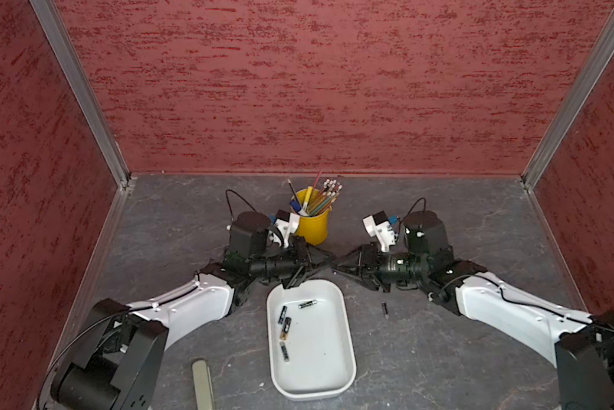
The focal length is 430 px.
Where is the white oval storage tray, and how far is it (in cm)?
(308, 322), 94.4 cm
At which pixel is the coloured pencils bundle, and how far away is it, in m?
(318, 197), 0.989 m
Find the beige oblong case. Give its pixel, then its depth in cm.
(206, 403), 81.0 cm
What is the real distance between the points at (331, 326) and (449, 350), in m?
0.26
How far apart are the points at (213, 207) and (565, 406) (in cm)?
90.8
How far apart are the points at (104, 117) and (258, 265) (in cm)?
66.6
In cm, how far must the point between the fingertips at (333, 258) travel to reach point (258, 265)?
16.9
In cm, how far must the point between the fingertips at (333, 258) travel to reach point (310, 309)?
18.0
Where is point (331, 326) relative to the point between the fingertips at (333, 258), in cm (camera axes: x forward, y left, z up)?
8.8, -0.1, -15.9
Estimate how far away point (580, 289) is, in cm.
106.1
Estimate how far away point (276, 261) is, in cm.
76.4
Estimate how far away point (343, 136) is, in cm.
116.4
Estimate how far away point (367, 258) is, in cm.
78.2
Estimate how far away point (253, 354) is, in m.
0.91
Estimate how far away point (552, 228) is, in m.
1.18
